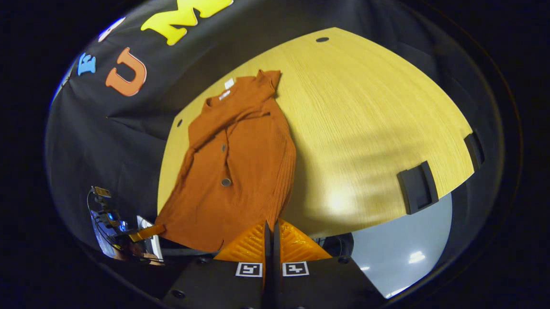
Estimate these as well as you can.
depth at the garment at x=237, y=171 = 355 mm
farther from lens, point x=313, y=139 or point x=378, y=214 = Point x=313, y=139
measured depth of point x=162, y=144 = 879 mm
farther from lens, point x=159, y=77 or point x=295, y=95 = Point x=159, y=77
measured distance point x=162, y=144 to the garment at x=237, y=171 = 886 mm
point x=370, y=191 observed depth = 206 mm
camera depth of point x=313, y=68 = 371 mm
